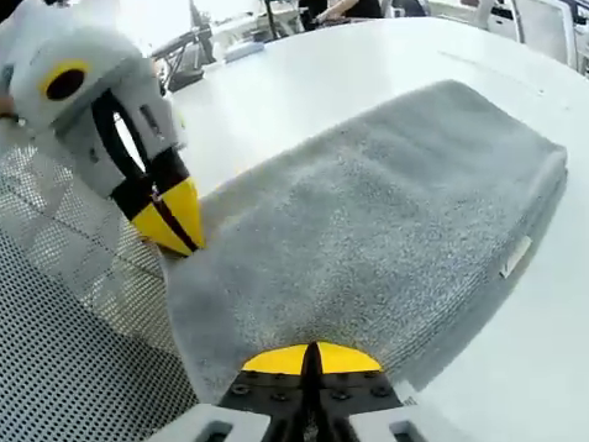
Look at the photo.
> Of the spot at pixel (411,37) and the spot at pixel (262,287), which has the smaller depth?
the spot at pixel (262,287)
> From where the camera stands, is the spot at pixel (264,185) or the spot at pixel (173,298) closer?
the spot at pixel (173,298)
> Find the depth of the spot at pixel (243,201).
180 mm
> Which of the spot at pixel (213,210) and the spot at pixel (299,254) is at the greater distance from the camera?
the spot at pixel (213,210)
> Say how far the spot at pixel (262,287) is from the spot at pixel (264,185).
79 mm
